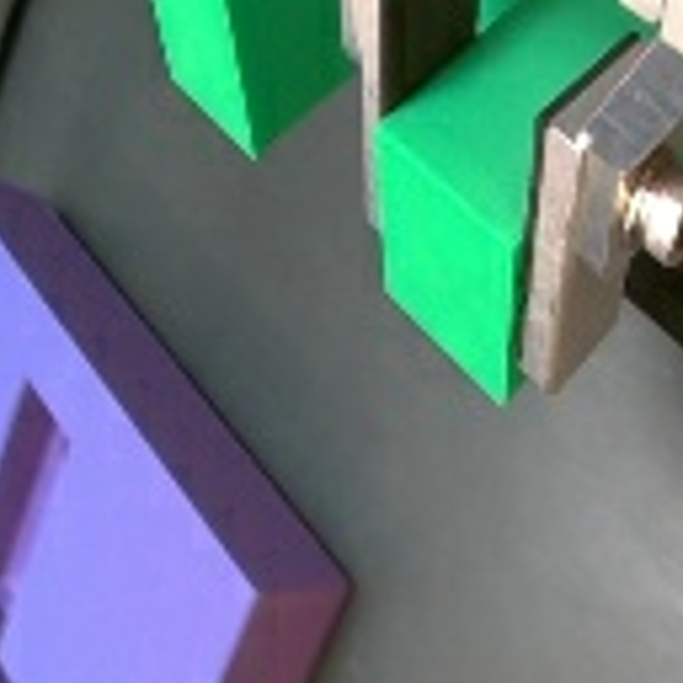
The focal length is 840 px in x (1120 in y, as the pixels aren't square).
**Question:** So how much further back is the point at x=45, y=189 than the point at x=578, y=242, then? Tell me briefly.
**Answer:** That's about 31.8 cm.

**Question:** What distance separates the point at x=333, y=504 from the camera? Tell me briefly.
**Answer:** 31.2 cm from the camera.

**Question:** Nearer to camera: the point at x=2, y=29, or the point at x=285, y=365? Tell me briefly.
**Answer:** The point at x=285, y=365, by the look of it.

**Question:** What is the direct line distance between the point at x=669, y=456 and the point at x=333, y=504? Tell me briefly.
**Answer:** Around 12.5 cm, point to point.

